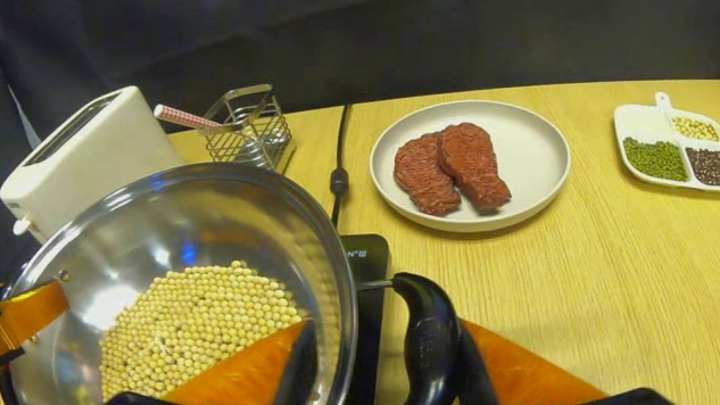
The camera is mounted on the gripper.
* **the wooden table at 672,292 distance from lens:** 20.8 cm
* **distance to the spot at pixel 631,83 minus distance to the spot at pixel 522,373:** 34.4 cm
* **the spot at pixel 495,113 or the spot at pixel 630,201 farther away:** the spot at pixel 495,113
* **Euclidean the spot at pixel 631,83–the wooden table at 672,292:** 42.6 cm
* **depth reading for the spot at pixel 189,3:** 46.3 cm
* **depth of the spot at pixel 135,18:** 47.8 cm
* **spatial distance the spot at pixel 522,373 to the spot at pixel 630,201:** 29.7 cm
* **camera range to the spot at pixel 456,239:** 32.7 cm
